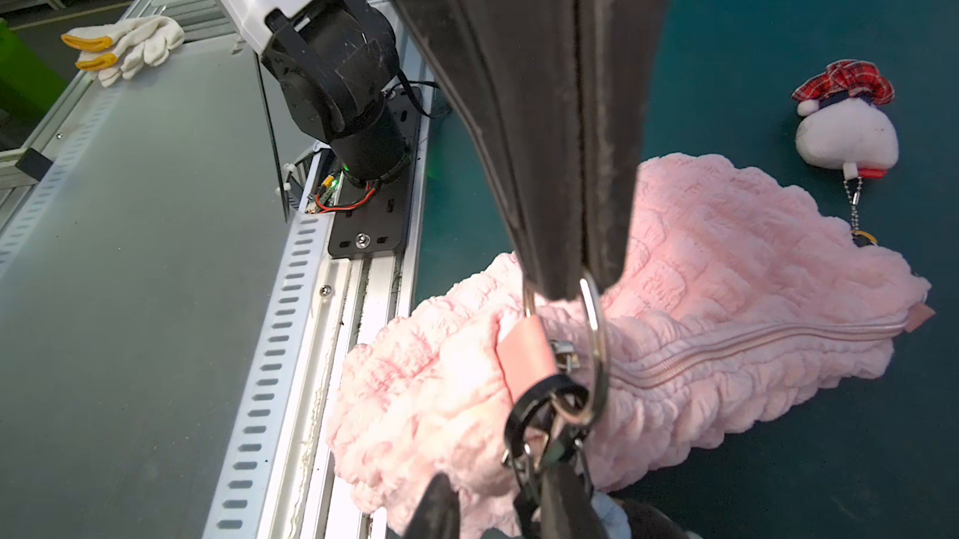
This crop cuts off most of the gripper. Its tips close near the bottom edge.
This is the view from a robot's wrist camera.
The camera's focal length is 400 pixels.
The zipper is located 107 millimeters from the end effector's fingertips.
